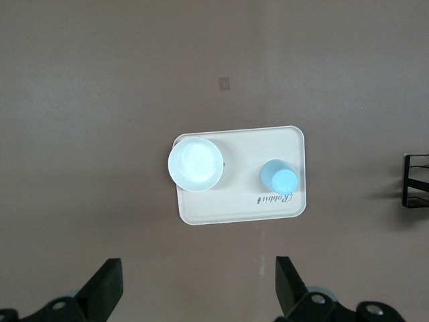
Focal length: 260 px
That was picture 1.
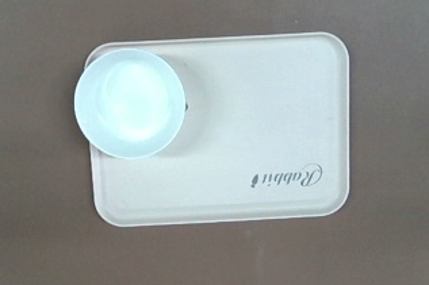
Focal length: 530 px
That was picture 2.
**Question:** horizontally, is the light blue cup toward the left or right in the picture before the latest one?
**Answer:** Right.

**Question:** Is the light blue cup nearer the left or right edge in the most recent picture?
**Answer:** Left.

